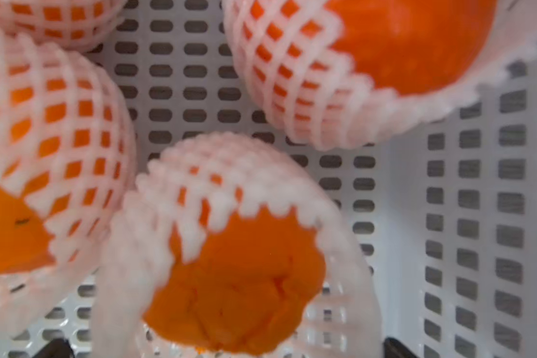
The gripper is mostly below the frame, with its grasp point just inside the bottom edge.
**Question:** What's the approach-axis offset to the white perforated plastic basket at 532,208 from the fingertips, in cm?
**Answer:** Approximately 2.5 centimetres

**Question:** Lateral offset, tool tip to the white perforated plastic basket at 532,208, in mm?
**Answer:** 96 millimetres to the right

